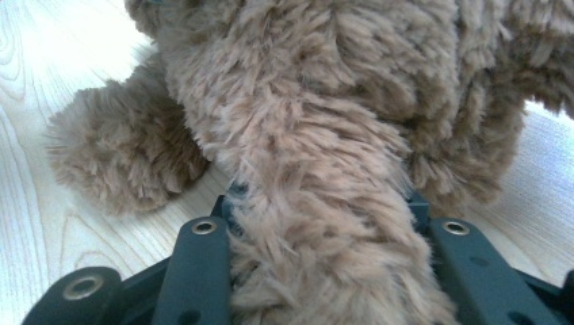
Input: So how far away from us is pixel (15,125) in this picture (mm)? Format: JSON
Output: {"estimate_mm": 204}
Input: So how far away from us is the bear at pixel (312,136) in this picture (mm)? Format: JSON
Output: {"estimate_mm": 71}
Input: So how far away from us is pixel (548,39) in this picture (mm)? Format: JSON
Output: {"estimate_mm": 73}
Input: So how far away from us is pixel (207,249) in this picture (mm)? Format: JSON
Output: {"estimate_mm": 66}
